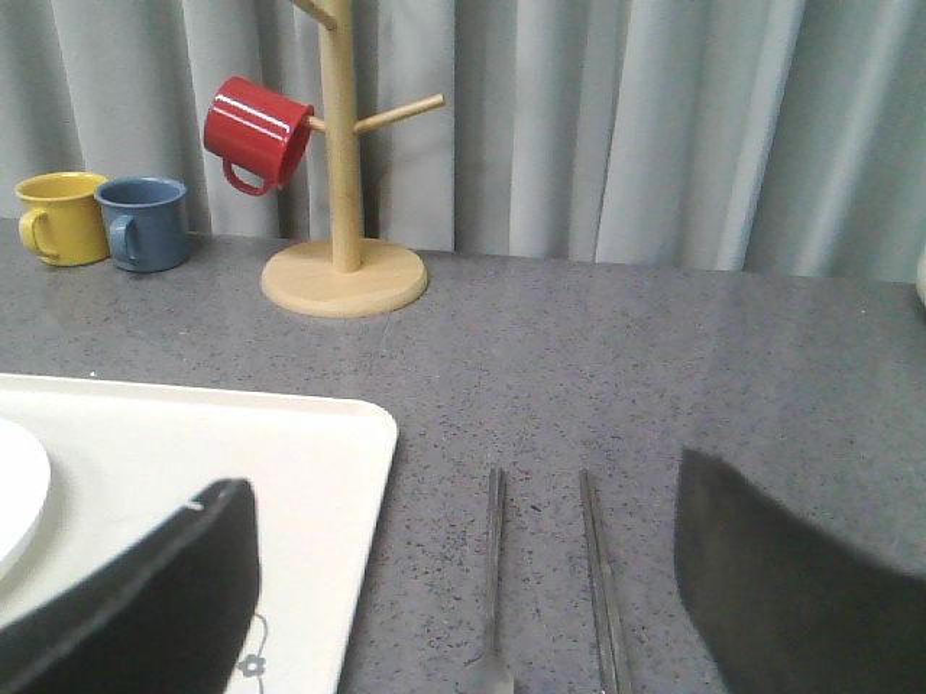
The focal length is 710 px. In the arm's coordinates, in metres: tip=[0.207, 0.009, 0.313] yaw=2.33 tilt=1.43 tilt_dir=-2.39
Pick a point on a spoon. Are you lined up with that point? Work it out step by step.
Spoon: pixel (486, 665)
Where the gripper would land if it went straight down: below the picture
Offset right in the picture ≈ 0.007 m
Offset up in the picture ≈ 0.125 m
Picture right, in the arm's axes = (cos(yaw), sin(yaw)) = (cos(2.33), sin(2.33)) = (-0.688, 0.725)
Picture up, in the arm's axes = (-sin(yaw), cos(yaw)) = (-0.725, -0.688)
Move = offset right × picture right + offset up × picture up = 0.007 × (-0.688, 0.725) + 0.125 × (-0.725, -0.688) = (-0.095, -0.081) m
Target = tip + move = (0.207, 0.009) + (-0.095, -0.081) = (0.112, -0.072) m
Distance to move = √((-0.095)² + (-0.081)²) = 0.125 m
Lined up (within 0.02 m)? 0.125 ≥ 0.02, so no
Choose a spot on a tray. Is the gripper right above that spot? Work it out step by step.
Tray: pixel (133, 448)
Where the gripper would land if it went straight down: below the picture
Offset right in the picture ≈ -0.204 m
Offset up in the picture ≈ 0.263 m
Picture right, in the arm's axes = (cos(yaw), sin(yaw)) = (cos(2.33), sin(2.33)) = (-0.688, 0.725)
Picture up, in the arm's axes = (-sin(yaw), cos(yaw)) = (-0.725, -0.688)
Move = offset right × picture right + offset up × picture up = -0.204 × (-0.688, 0.725) + 0.263 × (-0.725, -0.688) = (-0.050, -0.329) m
Target = tip + move = (0.207, 0.009) + (-0.050, -0.329) = (0.157, -0.320) m
Distance to move = √((-0.050)² + (-0.329)²) = 0.333 m
Lined up (within 0.02 m)? 0.333 ≥ 0.02, so no
